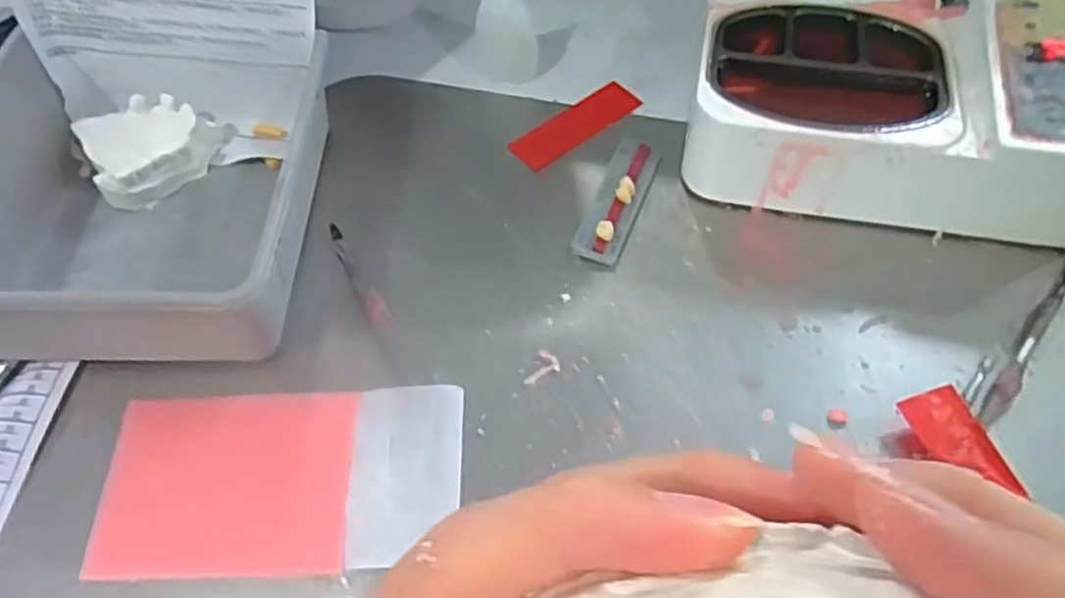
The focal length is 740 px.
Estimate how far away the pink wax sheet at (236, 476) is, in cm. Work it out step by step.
Edge pixels: (103, 489), (349, 484)
Actual size ~ 10.1 cm
Size in the image = sqrt((349 - 103)**2 + (489 - 484)**2) = 246 px
Distance from the camera = focal length * actual size / size in the image = 740 * 10.1 / 246 = 30.4 cm
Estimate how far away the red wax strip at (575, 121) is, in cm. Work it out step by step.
Edge pixels: (519, 160), (630, 91)
Actual size ~ 7.3 cm
Size in the image = sqrt((630 - 519)**2 + (160 - 91)**2) = 131 px
Distance from the camera = focal length * actual size / size in the image = 740 * 7.3 / 131 = 41.2 cm
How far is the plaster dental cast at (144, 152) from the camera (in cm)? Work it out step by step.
Edge pixels: (71, 134), (236, 134)
Actual size ~ 8.7 cm
Size in the image = 236 - 71 = 165 px
Distance from the camera = focal length * actual size / size in the image = 740 * 8.7 / 165 = 39.0 cm
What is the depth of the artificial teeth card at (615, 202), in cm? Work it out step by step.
Edge pixels: (643, 142), (590, 262)
Actual size ~ 6.6 cm
Size in the image = sqrt((643 - 590)**2 + (262 - 142)**2) = 131 px
Distance from the camera = focal length * actual size / size in the image = 740 * 6.6 / 131 = 37.3 cm
